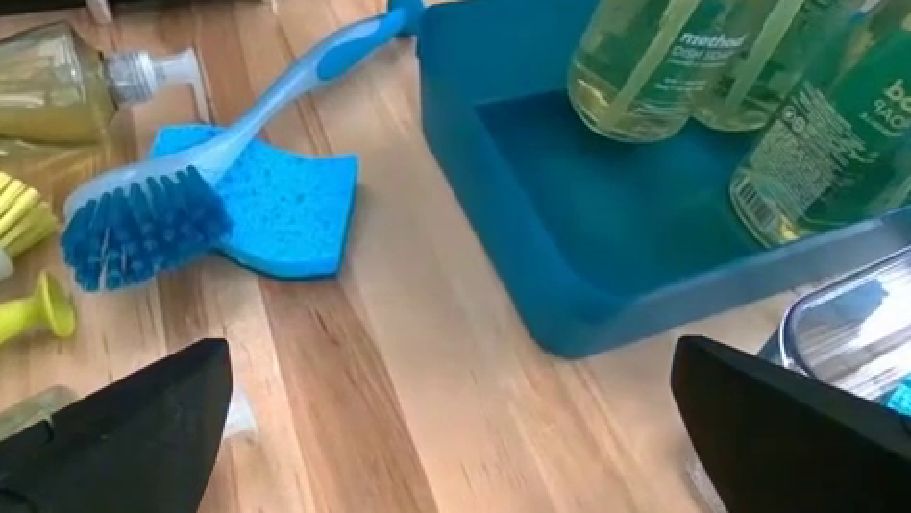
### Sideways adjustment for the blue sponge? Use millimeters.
65 millimetres left

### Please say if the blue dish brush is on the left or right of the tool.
Left

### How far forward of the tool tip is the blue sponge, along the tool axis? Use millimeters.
Around 183 millimetres

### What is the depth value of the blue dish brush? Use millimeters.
Around 274 millimetres

